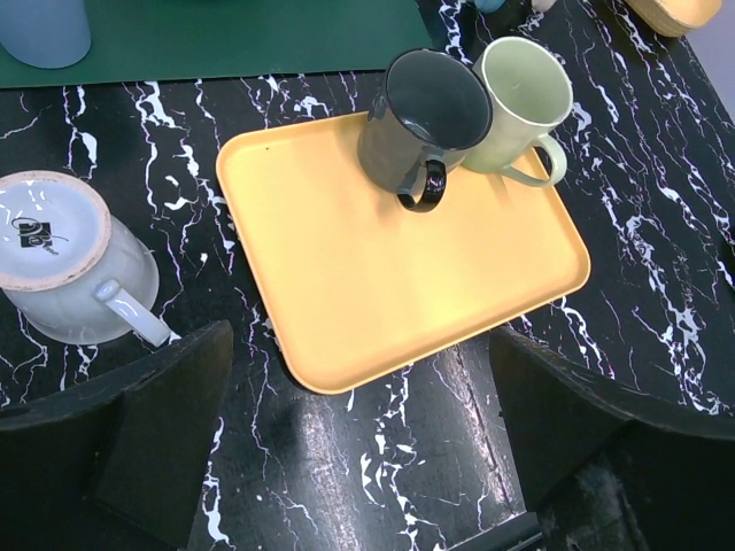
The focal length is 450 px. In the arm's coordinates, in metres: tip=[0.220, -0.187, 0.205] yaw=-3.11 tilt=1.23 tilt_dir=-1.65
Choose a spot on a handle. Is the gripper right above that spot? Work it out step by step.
Handle: pixel (108, 293)
Spot straight below the gripper: (286, 392)
Error right in the picture ≈ -0.111 m
Error up in the picture ≈ 0.044 m
Picture right, in the arm's axes = (cos(yaw), sin(yaw)) = (cos(-3.11), sin(-3.11)) = (-1.000, -0.032)
Picture up, in the arm's axes = (-sin(yaw), cos(yaw)) = (0.032, -1.000)
Move = error right * picture right + error up * picture up = -0.111 * (-1.000, -0.032) + 0.044 * (0.032, -1.000) = (0.112, -0.040) m
New position = tip + move = (0.220, -0.187) + (0.112, -0.040) = (0.332, -0.227) m
Length of the move = sqrt(0.112^2 + (-0.040)^2) = 0.119 m
Lined up (within 0.02 m)? 0.119 >= 0.02, so no
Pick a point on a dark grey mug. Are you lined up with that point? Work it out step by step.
Dark grey mug: pixel (430, 114)
Spot straight below the gripper: (286, 392)
Error right in the picture ≈ 0.103 m
Error up in the picture ≈ 0.236 m
Picture right, in the arm's axes = (cos(yaw), sin(yaw)) = (cos(-3.11), sin(-3.11)) = (-1.000, -0.032)
Picture up, in the arm's axes = (-sin(yaw), cos(yaw)) = (0.032, -1.000)
Move = error right * picture right + error up * picture up = 0.103 * (-1.000, -0.032) + 0.236 * (0.032, -1.000) = (-0.095, -0.239) m
New position = tip + move = (0.220, -0.187) + (-0.095, -0.239) = (0.125, -0.426) m
Length of the move = sqrt((-0.095)^2 + (-0.239)^2) = 0.257 m
Lined up (within 0.02 m)? 0.257 >= 0.02, so no
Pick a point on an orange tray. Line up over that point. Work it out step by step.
Orange tray: pixel (371, 284)
Spot straight below the gripper: (286, 392)
Error right in the picture ≈ 0.063 m
Error up in the picture ≈ 0.088 m
Picture right, in the arm's axes = (cos(yaw), sin(yaw)) = (cos(-3.11), sin(-3.11)) = (-1.000, -0.032)
Picture up, in the arm's axes = (-sin(yaw), cos(yaw)) = (0.032, -1.000)
Move = error right * picture right + error up * picture up = 0.063 * (-1.000, -0.032) + 0.088 * (0.032, -1.000) = (-0.060, -0.090) m
New position = tip + move = (0.220, -0.187) + (-0.060, -0.090) = (0.160, -0.277) m
Length of the move = sqrt((-0.060)^2 + (-0.090)^2) = 0.108 m
Already lined up (within 0.02 m)? 0.108 >= 0.02, so no
